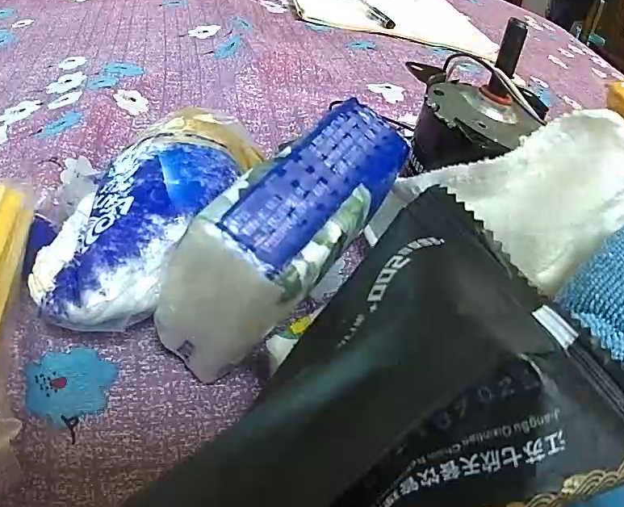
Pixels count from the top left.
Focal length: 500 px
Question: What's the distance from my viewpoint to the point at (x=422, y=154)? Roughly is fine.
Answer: Approximately 16 centimeters

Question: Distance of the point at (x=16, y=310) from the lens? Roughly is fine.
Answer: Approximately 12 centimeters

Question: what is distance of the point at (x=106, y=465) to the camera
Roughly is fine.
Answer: Approximately 10 centimeters

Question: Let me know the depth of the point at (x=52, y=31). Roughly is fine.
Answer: Approximately 31 centimeters

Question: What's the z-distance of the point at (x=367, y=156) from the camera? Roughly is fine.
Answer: Approximately 12 centimeters

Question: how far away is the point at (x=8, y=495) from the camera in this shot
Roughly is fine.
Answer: Approximately 9 centimeters

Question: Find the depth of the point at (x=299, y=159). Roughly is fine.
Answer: Approximately 11 centimeters

